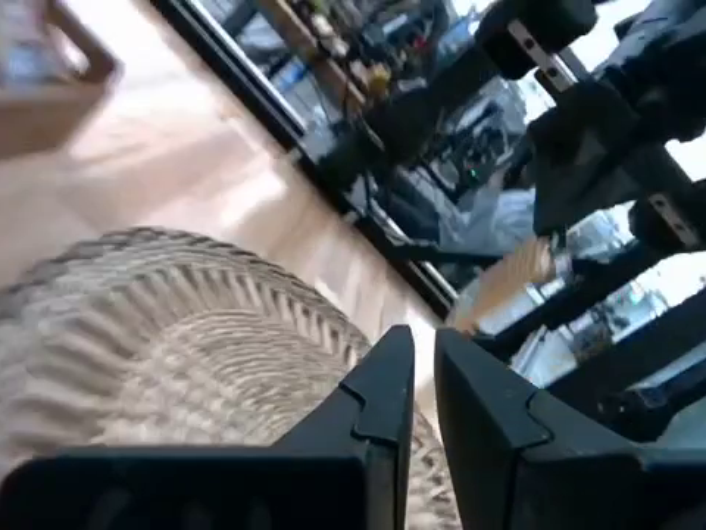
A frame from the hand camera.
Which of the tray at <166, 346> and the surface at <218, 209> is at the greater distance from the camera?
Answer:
the surface at <218, 209>
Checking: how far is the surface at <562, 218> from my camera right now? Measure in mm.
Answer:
230mm
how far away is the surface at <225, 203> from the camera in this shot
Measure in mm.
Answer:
404mm
